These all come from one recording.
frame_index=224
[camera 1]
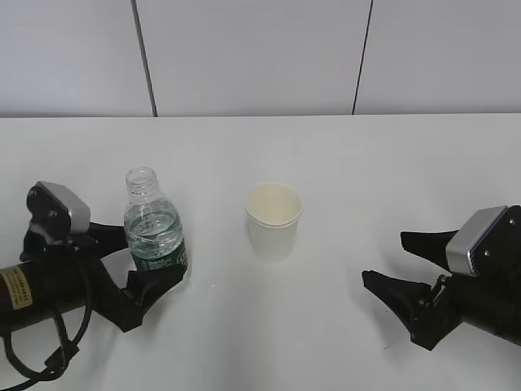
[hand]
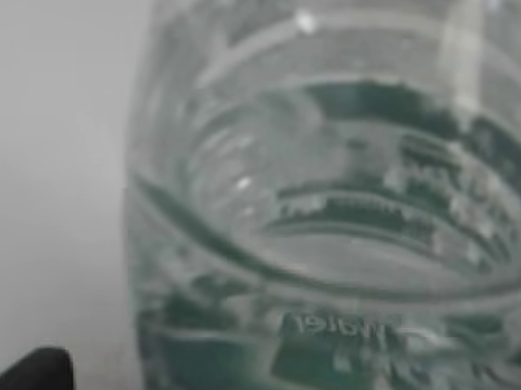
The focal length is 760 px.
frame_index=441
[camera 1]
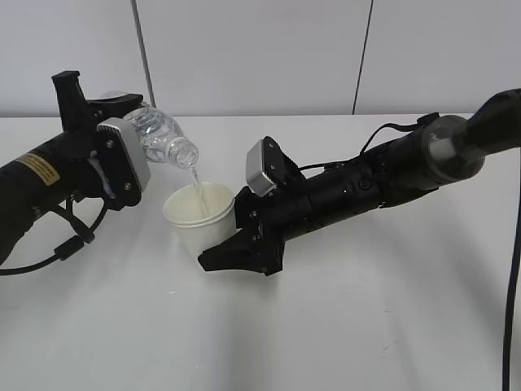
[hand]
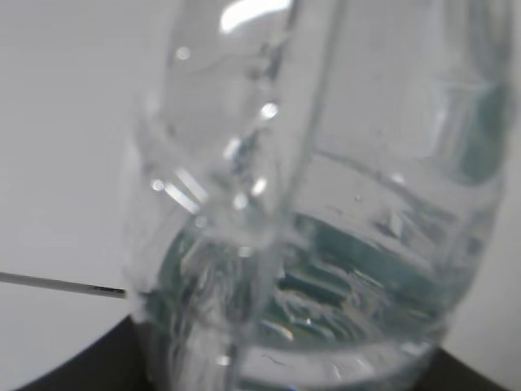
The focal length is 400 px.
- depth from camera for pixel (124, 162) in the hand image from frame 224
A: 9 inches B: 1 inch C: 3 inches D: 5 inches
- A
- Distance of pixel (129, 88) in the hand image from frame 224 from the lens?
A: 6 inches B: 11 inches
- B
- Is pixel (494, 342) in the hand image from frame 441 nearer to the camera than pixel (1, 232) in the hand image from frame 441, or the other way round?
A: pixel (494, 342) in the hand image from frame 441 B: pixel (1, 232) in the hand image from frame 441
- A
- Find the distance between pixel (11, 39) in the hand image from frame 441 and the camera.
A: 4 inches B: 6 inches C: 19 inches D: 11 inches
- D
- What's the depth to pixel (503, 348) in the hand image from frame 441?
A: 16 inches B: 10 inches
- B
